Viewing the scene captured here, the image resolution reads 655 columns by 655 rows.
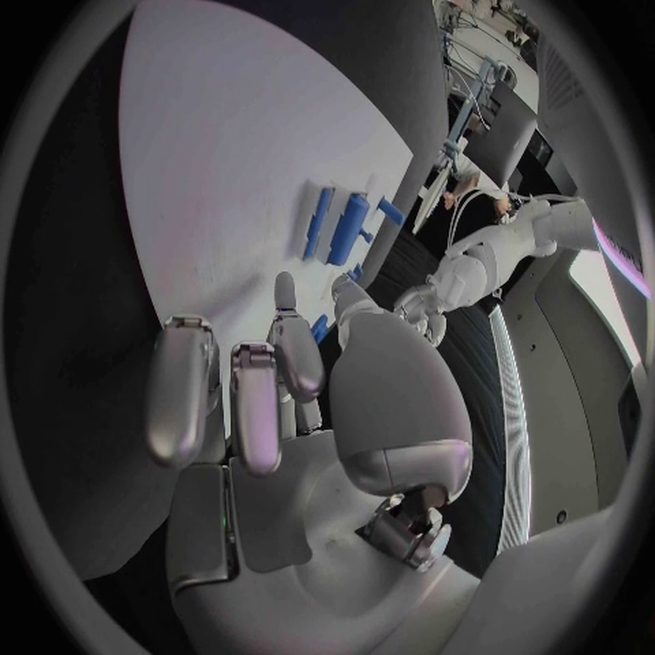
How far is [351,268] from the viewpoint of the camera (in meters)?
0.323

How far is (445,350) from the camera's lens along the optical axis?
1356 mm

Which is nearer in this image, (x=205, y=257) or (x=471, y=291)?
(x=205, y=257)

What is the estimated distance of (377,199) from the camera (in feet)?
0.753

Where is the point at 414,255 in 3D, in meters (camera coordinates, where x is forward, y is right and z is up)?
(1.955, 1.092, 0.673)

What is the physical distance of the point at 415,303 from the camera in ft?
1.196

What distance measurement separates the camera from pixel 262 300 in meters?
0.158

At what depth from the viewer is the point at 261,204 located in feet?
0.315

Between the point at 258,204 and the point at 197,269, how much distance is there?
4.6 cm

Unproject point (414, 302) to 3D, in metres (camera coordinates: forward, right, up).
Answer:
(0.366, 0.199, 0.042)

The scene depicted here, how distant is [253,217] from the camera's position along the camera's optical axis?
97 mm

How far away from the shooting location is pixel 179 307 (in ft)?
0.279

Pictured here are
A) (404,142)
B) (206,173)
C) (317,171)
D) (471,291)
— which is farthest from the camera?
(471,291)

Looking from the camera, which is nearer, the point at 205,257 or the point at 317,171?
the point at 205,257

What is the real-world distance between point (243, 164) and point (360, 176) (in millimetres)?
136

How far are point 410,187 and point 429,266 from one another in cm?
195.5

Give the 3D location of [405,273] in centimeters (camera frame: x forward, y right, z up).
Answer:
(166.5, 82.4, 41.8)

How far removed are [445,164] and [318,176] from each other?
1725 mm

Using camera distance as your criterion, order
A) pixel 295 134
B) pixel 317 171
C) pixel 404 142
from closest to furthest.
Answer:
pixel 295 134 < pixel 317 171 < pixel 404 142

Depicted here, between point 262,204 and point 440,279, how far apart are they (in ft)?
1.262

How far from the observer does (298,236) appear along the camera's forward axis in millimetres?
146

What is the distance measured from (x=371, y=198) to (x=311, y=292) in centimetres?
13.0
